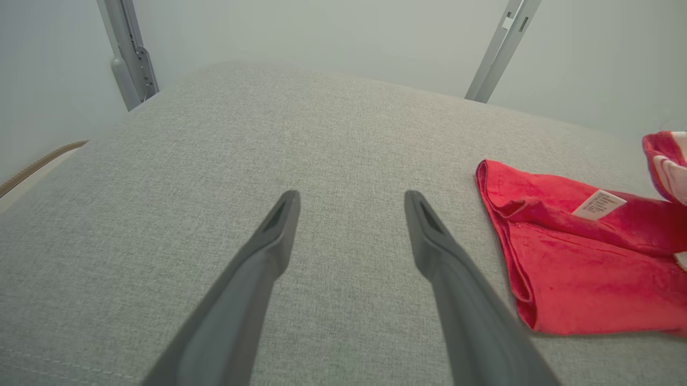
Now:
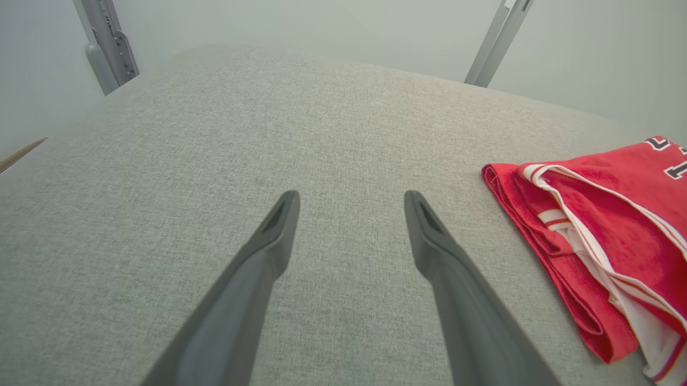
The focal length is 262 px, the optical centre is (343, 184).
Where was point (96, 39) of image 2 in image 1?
[120, 53]
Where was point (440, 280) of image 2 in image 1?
on the gripper
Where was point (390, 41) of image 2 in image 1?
[395, 58]
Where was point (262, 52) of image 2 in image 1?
[278, 69]
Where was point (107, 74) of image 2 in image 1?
[128, 85]
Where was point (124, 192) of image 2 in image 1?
[164, 187]
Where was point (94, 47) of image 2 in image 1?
[119, 61]
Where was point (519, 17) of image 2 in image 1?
[517, 38]
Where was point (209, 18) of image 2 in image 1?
[226, 36]
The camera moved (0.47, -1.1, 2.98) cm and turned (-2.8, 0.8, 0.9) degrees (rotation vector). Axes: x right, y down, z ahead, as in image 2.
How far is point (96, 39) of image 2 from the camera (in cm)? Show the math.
In image 1: (120, 53)
Lens distortion: too large to triangulate
Depth ~ 60.3 cm
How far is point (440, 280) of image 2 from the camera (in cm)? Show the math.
In image 1: it moves with the camera, so can't triangulate
Depth ~ 7.2 cm
